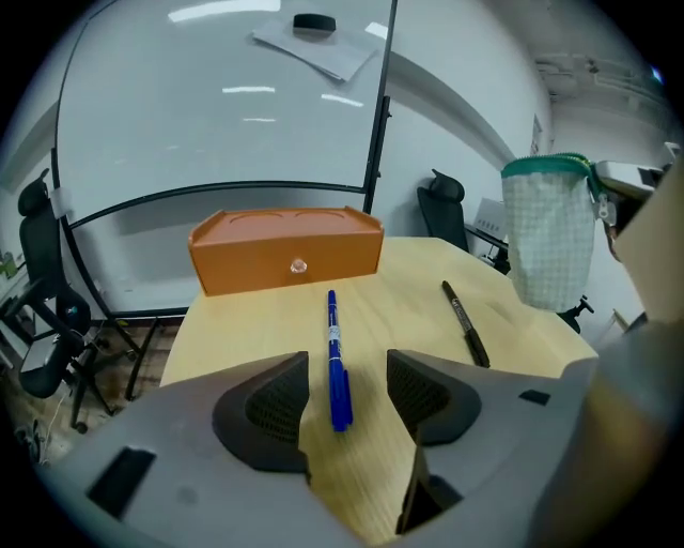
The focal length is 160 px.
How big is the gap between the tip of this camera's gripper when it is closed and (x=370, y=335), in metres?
0.047

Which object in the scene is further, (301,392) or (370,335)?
(370,335)

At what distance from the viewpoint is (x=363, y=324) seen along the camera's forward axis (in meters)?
0.163

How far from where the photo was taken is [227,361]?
110 millimetres

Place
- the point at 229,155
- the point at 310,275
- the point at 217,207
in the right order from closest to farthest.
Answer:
the point at 310,275
the point at 229,155
the point at 217,207

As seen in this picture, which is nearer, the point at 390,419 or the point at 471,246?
the point at 390,419

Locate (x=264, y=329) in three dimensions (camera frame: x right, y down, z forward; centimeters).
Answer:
(-7.7, 5.4, 14.5)

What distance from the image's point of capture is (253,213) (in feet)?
0.802

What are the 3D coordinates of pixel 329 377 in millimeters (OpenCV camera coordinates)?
(-10, 76, 107)

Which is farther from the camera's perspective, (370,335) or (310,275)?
(310,275)

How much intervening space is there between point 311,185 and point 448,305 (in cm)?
44.9

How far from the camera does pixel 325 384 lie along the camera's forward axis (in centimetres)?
10.8

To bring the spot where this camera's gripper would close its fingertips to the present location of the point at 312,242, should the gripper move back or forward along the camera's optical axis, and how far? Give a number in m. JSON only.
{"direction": "forward", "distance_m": 0.074}

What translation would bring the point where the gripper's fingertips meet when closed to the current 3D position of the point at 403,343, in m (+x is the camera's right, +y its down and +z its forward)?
(0.052, 0.014, 0.037)

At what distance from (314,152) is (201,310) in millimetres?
450

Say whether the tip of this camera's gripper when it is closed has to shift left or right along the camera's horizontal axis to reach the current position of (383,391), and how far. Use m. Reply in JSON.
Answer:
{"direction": "right", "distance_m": 0.023}

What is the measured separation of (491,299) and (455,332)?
139 millimetres

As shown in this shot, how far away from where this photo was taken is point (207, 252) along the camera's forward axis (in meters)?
0.141

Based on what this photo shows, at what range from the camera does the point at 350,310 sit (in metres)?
0.179

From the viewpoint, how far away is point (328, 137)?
0.365m

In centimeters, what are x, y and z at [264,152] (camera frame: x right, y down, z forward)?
(-20.2, -31.5, 33.4)

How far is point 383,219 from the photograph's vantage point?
35.69 inches

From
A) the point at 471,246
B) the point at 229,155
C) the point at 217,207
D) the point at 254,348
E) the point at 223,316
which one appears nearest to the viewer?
the point at 254,348

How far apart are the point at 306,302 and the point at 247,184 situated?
1.291 feet

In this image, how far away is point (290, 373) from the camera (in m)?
0.069

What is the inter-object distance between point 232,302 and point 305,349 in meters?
0.108

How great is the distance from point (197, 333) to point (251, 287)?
0.265ft
